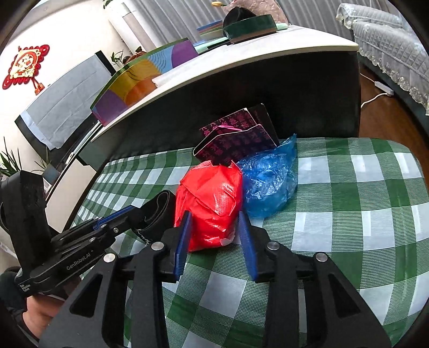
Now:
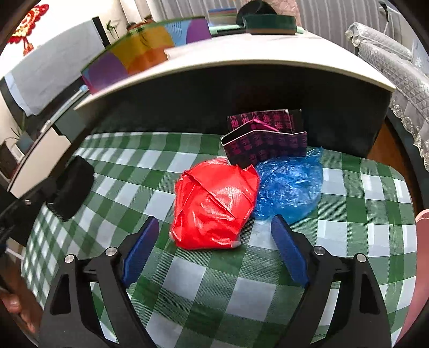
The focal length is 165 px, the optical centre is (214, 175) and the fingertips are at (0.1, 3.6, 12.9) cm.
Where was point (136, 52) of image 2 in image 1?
[128, 87]
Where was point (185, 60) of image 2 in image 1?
[171, 83]
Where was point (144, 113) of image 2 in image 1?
[148, 136]
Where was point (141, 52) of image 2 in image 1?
[132, 85]
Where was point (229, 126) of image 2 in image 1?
[203, 136]
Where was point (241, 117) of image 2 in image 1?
[211, 126]
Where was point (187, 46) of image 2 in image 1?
[173, 70]
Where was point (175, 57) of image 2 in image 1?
[163, 84]
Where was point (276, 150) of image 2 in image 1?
[246, 148]
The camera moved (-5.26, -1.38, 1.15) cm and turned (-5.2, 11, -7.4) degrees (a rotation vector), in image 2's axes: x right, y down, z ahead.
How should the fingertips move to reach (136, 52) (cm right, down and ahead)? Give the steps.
Same point in image 1: (128, 87)
Lens distortion: significant, but it mostly cancels in the depth
Without the rotation = (128, 87) rotated by (5.2, -11, 7.4) degrees = (92, 38)
Shift in x = 92 − 136 = -44 px
Pixels from centre = 92 − 214 = -122 px
Depth = (focal length × move right − pixels from centre × move ahead) ÷ shift = (165 × (-5.26) − (-122) × 1.15) ÷ (-44) = (-867.9 − (-140.3)) ÷ (-44) = -727.6 ÷ (-44) = 16.5 cm
Right of the camera ≈ -11.0 cm
Down from the camera ≈ -17.5 cm
From the fingertips = (right, down, depth) − fingertips = (-11.0, -17.5, 16.5) − (0.1, 3.6, 12.9) = (-11.1, -21.1, 3.6) cm
Between the fingers? no
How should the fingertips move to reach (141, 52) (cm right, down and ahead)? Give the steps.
Same point in image 1: (132, 85)
Lens distortion: significant, but it mostly cancels in the depth
Without the rotation = (132, 85) rotated by (5.2, -11, 7.4) degrees = (97, 37)
Shift in x = 97 − 141 = -44 px
Pixels from centre = 97 − 214 = -117 px
Depth = (focal length × move right − pixels from centre × move ahead) ÷ shift = (165 × (-5.26) − (-117) × 1.15) ÷ (-44) = (-867.9 − (-134.55)) ÷ (-44) = -733.35 ÷ (-44) = 16.7 cm
Right of the camera ≈ -10.2 cm
Down from the camera ≈ -17.5 cm
From the fingertips = (right, down, depth) − fingertips = (-10.2, -17.5, 16.7) − (0.1, 3.6, 12.9) = (-10.3, -21.1, 3.8) cm
Between the fingers? no
